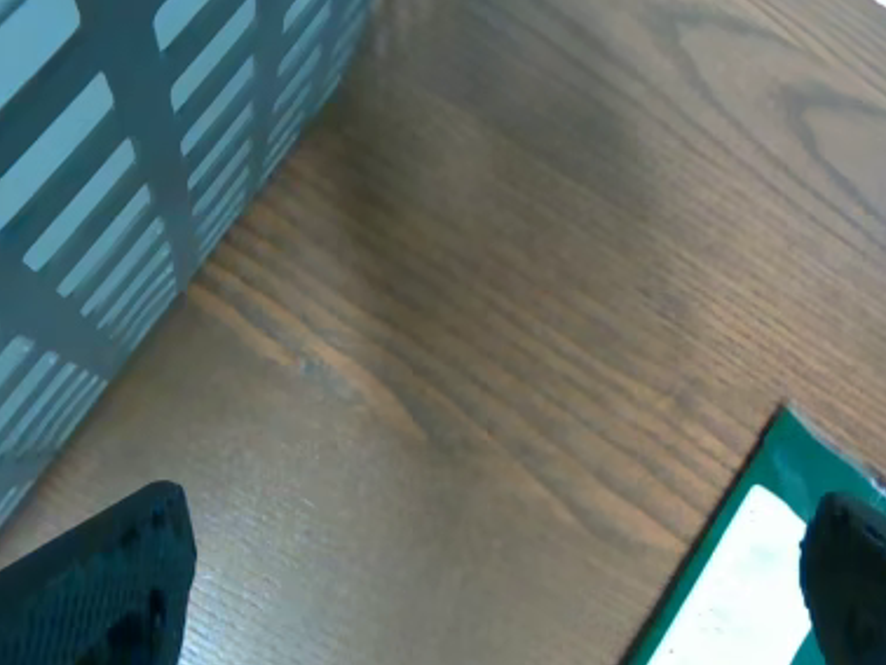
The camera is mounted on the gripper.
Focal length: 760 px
the green packet @ (x=725, y=633) forward separation from the gripper tips along the tool axis: 5.8 inches
finger alignment to the green packet @ (x=725, y=633): Right 3.9 inches, down 8.2 inches
